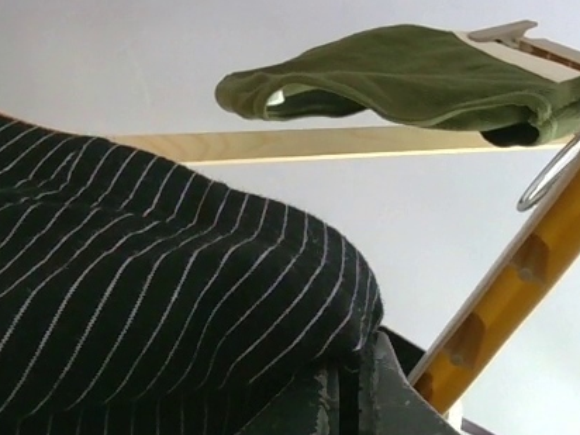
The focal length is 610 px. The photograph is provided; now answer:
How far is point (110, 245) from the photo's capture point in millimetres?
129

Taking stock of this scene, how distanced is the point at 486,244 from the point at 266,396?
662mm

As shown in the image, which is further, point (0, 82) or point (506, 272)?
point (0, 82)

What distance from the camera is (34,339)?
113 millimetres

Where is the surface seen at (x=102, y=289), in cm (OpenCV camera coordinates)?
(-3.5, 1.4, 11.8)

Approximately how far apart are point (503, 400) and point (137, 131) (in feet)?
1.784

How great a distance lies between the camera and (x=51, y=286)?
11.9 centimetres

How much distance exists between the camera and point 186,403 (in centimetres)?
12.1

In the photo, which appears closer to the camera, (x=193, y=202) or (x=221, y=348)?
(x=221, y=348)

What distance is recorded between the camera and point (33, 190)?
0.148 m

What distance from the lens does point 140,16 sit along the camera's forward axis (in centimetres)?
61.1

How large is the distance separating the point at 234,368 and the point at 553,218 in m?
0.072

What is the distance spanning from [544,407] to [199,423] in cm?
75.8

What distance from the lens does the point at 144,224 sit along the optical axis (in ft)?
0.452

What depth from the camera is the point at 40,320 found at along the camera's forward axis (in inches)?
4.49

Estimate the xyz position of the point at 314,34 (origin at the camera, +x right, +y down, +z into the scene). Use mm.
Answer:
(28, -189, 649)

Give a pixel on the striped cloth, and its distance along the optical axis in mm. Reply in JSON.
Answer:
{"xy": [27, 307], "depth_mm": 115}

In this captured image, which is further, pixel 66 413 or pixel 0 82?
pixel 0 82
